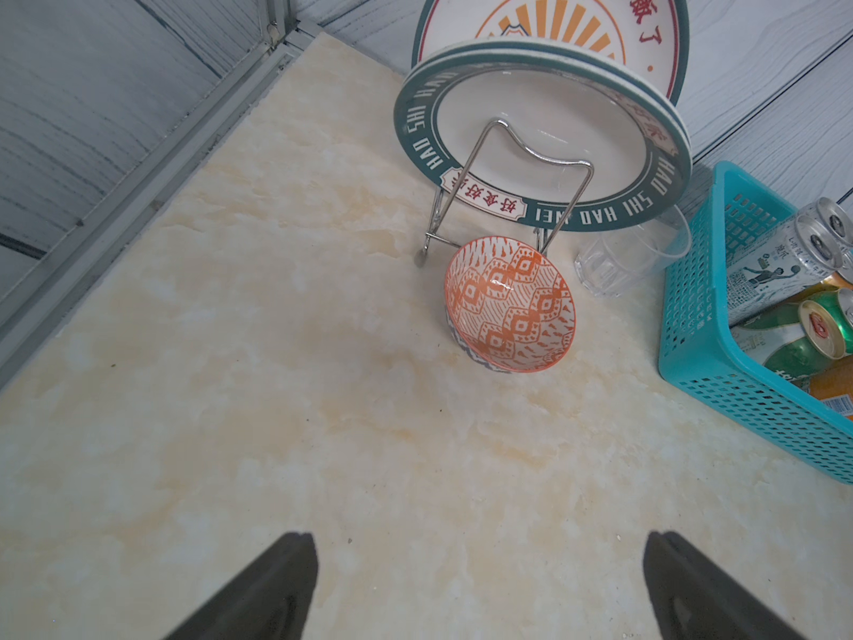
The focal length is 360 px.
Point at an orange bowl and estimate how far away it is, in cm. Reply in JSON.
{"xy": [511, 310], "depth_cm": 33.6}
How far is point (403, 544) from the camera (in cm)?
24.6
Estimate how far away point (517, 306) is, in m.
0.34
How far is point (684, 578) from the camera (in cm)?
7.4
